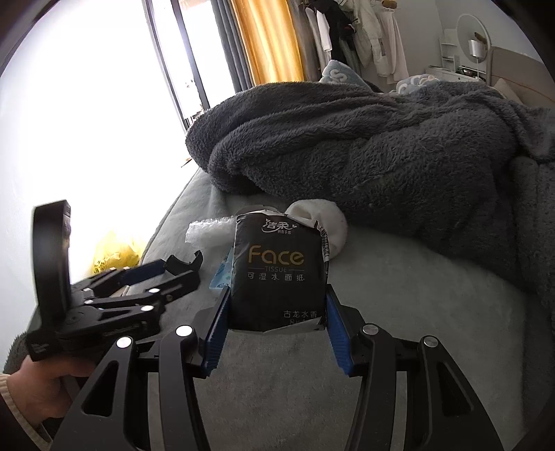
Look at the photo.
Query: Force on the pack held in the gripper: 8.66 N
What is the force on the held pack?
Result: The force on the held pack is 8.66 N.
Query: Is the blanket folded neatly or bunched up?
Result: The blanket is bunched up.
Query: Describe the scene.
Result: A black gripper holds a dark pack over a grey bed, where a thick fluffy blanket is bunched up and a few small items lie nearby. A hand is at the lower left by a black device. Behind the bed are curtains, hanging clothes and a round mirror.
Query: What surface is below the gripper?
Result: A bed with a grey sheet.
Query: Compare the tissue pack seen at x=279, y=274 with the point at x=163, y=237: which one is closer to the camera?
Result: The tissue pack seen at x=279, y=274
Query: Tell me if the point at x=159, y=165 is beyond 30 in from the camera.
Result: Yes
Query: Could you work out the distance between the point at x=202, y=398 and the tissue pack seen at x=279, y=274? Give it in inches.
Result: 4.7 in
